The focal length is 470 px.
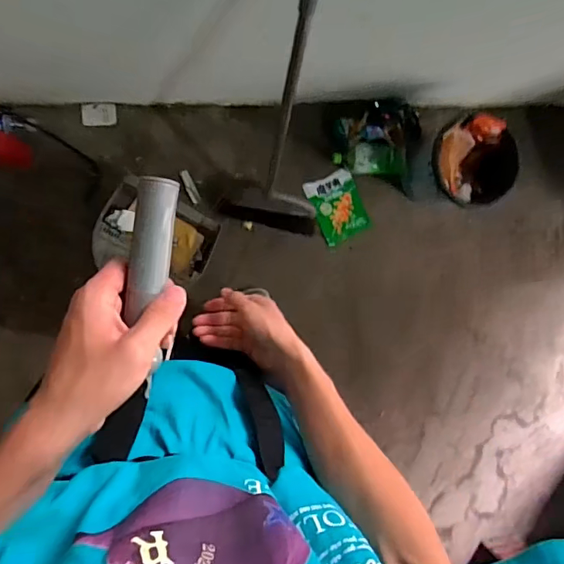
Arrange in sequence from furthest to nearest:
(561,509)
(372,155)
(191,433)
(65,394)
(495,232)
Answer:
(561,509), (495,232), (372,155), (191,433), (65,394)

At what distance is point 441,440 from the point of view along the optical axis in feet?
4.942

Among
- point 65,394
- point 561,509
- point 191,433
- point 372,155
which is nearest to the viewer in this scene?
point 65,394

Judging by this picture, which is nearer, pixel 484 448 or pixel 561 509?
pixel 484 448

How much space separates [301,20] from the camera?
0.642 meters

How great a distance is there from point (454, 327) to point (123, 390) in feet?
4.449

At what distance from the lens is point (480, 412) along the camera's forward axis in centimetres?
152.3

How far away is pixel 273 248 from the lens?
4.376ft

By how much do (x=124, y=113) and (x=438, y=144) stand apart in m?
0.798

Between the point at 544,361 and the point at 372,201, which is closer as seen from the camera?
the point at 372,201

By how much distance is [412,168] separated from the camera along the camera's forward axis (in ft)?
4.388

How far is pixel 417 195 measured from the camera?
1355 millimetres

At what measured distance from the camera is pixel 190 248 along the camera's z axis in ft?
3.615

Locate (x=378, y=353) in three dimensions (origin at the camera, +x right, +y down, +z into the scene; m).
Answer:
(0.304, 0.224, 1.484)

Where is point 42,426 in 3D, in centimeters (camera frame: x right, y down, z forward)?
(-14.6, 8.9, 29.0)

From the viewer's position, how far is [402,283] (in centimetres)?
146.8

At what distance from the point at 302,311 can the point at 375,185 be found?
17.06 inches

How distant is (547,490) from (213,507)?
171.8cm

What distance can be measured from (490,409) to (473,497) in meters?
0.294

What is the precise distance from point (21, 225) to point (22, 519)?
116.2 cm

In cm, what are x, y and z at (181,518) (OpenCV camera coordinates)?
(-5.9, 13.9, 27.8)

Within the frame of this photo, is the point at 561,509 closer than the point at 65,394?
No

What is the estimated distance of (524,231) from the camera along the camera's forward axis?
1.461 m
